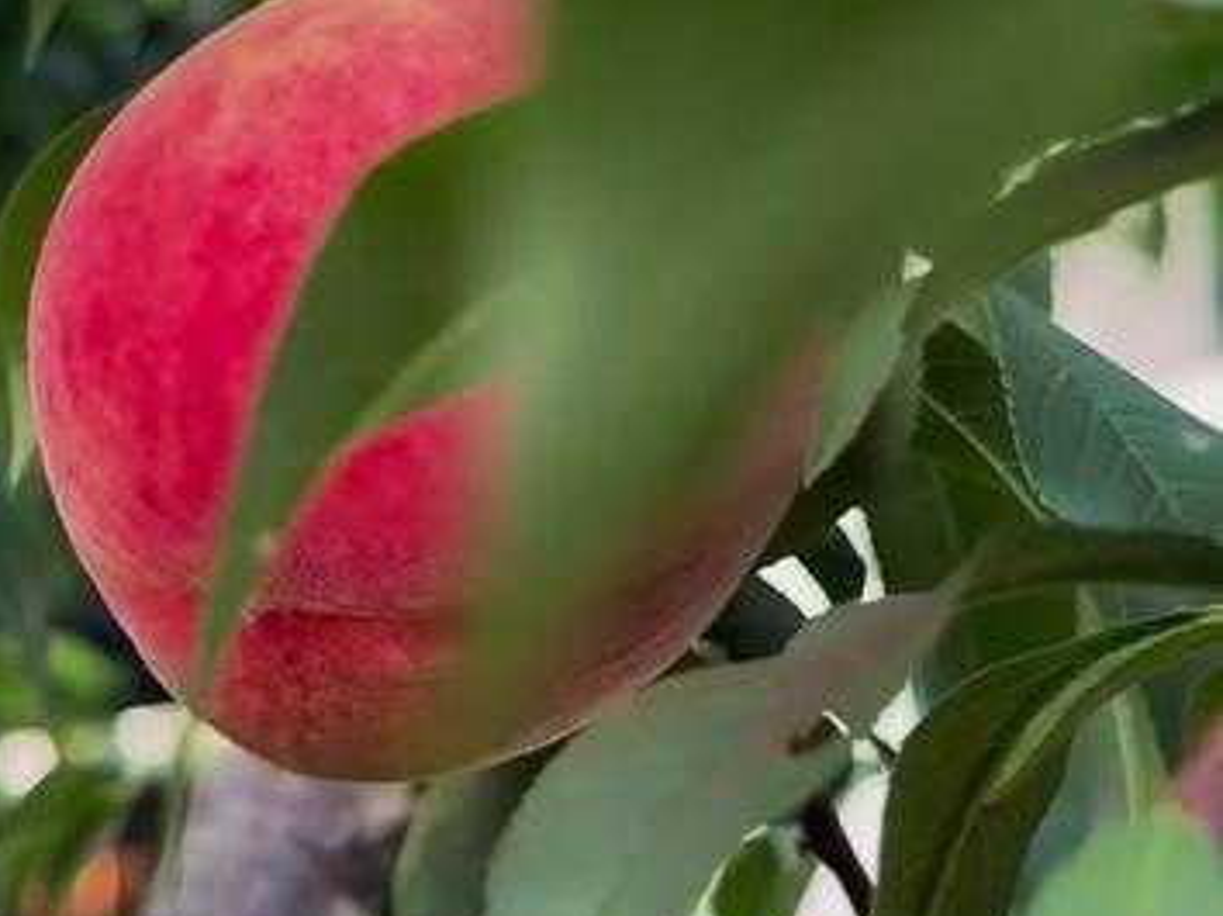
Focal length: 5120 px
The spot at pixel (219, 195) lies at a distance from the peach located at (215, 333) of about 1.5 centimetres.
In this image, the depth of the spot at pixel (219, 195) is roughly 54.7 centimetres.
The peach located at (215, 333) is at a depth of 54.5 centimetres.
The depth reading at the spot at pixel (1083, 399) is 55.6 centimetres.
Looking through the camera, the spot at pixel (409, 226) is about 37.3 centimetres away.
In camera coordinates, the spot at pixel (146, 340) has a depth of 55.1 centimetres.
